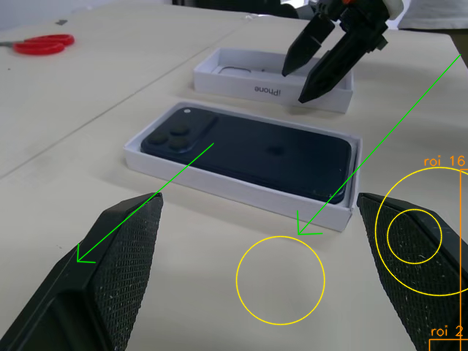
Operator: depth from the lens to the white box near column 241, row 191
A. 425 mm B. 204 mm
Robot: B
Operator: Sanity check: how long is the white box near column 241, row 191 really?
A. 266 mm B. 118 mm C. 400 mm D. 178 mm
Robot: D
